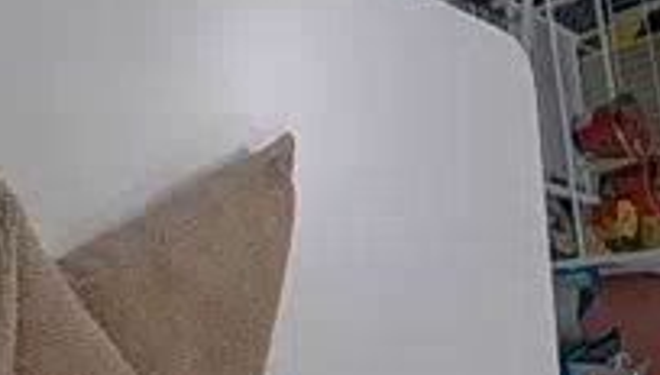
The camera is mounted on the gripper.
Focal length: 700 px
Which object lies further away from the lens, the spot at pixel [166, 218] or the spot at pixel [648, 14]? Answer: the spot at pixel [648, 14]
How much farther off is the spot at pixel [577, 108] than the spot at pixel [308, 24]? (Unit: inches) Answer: 72.8 inches
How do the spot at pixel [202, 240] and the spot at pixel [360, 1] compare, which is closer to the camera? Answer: the spot at pixel [202, 240]
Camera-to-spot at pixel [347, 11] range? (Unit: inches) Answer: 18.8 inches
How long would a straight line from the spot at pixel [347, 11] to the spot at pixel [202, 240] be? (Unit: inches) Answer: 8.3 inches
